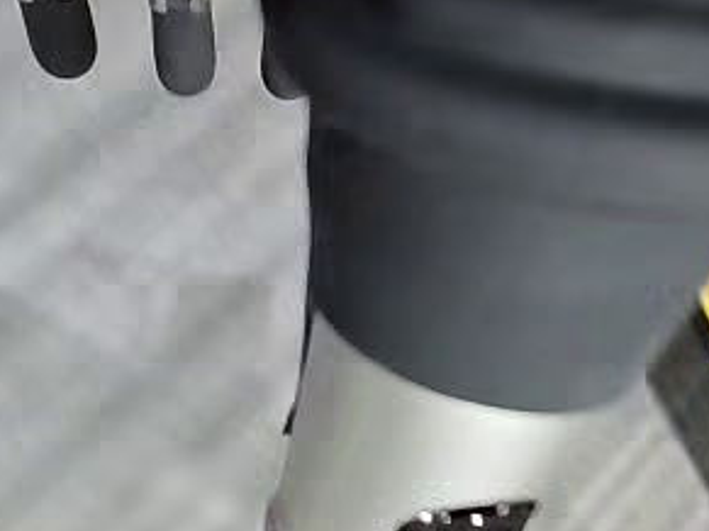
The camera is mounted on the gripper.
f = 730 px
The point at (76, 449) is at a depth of 55.4 cm.
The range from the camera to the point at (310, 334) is 8.9 cm.
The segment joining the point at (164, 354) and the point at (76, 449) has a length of 9.9 cm.
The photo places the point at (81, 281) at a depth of 54.9 cm.
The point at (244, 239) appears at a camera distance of 61.7 cm.
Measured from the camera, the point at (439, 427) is 8.0 cm away.
